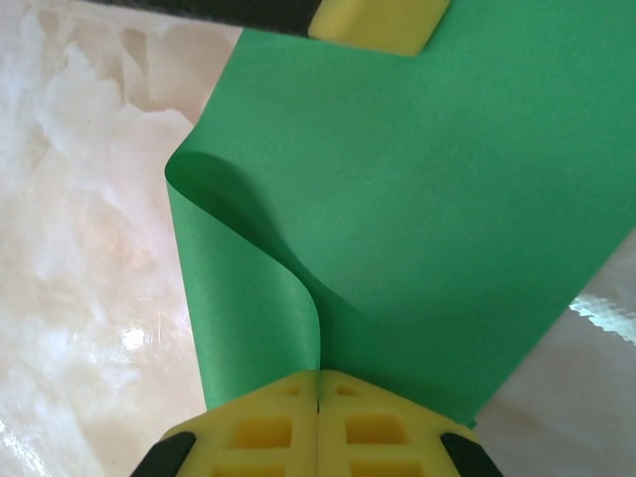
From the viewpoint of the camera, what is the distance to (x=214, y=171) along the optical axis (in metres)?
0.10

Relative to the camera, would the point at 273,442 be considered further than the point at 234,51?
No

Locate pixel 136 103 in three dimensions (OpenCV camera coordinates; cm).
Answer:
(-5.2, -3.9, 11.0)

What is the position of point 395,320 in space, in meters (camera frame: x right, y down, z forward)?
(0.017, 0.017, 0.086)

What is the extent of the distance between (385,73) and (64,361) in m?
0.13

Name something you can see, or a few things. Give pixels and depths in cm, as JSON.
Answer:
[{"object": "sheet", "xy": [427, 219], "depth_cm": 8.3}]

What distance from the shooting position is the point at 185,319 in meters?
0.11

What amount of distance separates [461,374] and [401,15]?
7.2 centimetres

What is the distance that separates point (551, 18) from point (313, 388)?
8.5 cm

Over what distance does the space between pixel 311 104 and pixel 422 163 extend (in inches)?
1.16

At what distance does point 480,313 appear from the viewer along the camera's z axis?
81 mm

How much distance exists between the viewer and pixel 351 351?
9.0cm

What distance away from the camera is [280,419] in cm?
7.0

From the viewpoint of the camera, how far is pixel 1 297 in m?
0.14

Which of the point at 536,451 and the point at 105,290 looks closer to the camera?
the point at 536,451

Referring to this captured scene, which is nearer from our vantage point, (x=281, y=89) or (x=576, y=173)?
(x=576, y=173)

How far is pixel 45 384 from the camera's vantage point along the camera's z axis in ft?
0.43

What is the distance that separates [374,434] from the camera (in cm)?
7.2
